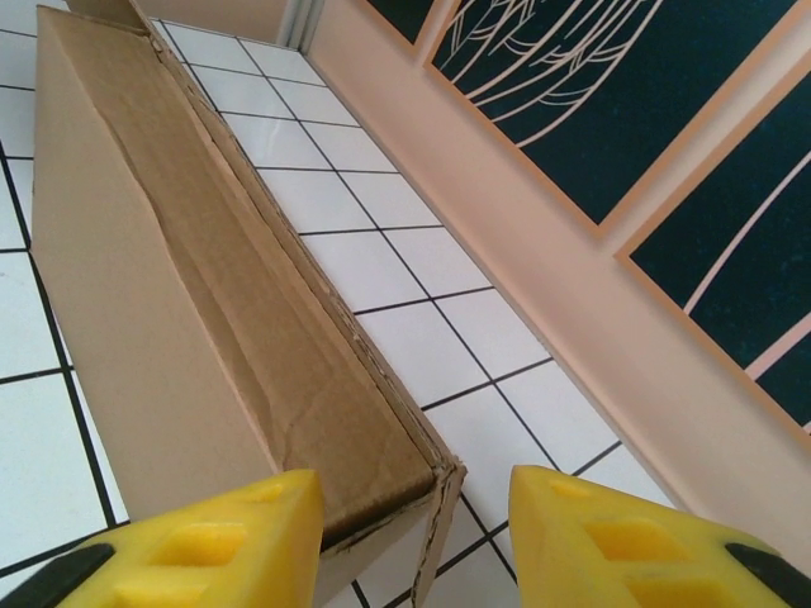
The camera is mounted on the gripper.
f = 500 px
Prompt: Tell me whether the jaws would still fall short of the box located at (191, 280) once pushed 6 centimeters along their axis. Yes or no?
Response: yes

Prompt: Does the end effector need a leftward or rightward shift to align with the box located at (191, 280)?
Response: Left!

